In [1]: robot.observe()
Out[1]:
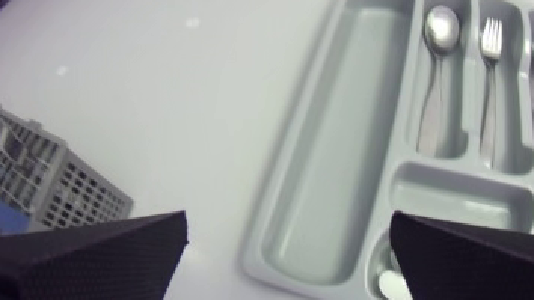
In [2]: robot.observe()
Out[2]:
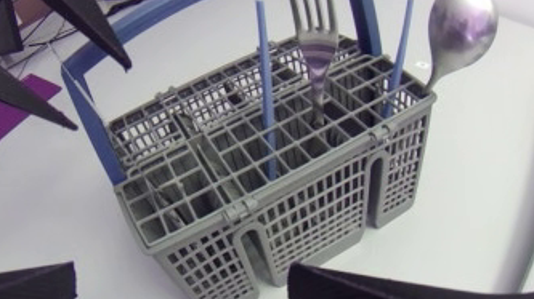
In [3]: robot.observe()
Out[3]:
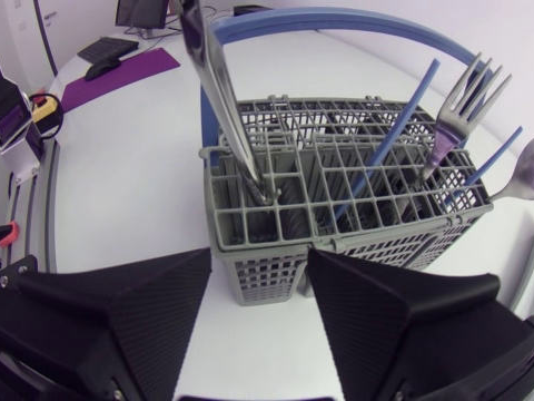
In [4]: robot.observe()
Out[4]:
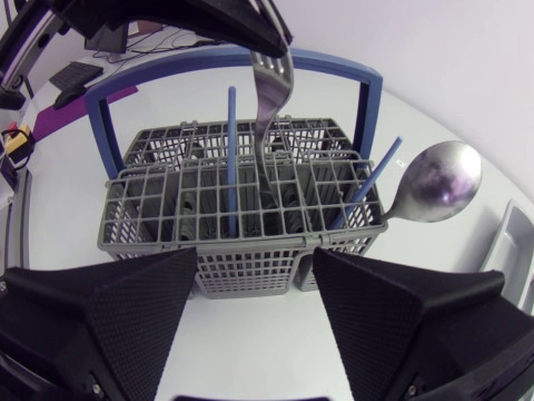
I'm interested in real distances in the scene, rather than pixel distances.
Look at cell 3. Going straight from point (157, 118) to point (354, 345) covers 45 cm.
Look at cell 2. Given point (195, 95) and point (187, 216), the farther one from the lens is point (195, 95).
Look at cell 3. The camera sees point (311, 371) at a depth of 18 cm.
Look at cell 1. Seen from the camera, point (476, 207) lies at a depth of 25 cm.
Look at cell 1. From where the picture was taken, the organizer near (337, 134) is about 32 cm away.
